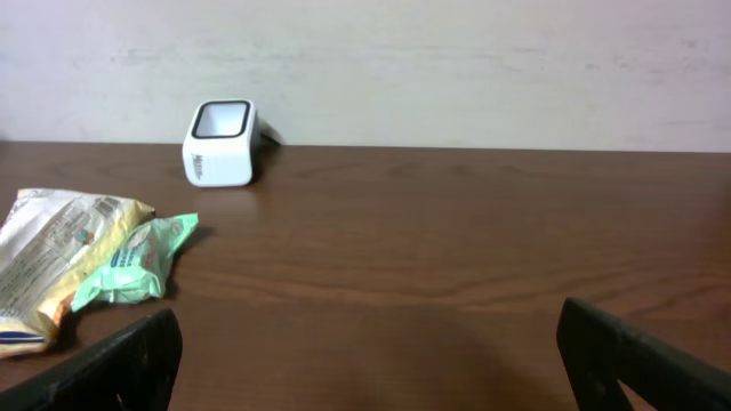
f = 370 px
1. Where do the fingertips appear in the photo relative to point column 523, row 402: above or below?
above
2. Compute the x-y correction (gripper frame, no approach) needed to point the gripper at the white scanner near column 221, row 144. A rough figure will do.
18 cm to the left and 5 cm down
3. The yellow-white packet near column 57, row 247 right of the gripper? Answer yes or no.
no
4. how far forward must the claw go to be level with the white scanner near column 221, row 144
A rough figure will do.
39 cm
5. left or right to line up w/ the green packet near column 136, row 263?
left
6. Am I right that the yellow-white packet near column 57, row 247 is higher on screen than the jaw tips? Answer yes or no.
yes
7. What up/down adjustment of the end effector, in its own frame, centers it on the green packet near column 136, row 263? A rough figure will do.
10 cm down
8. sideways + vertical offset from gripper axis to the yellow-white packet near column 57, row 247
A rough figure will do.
27 cm to the left and 9 cm down
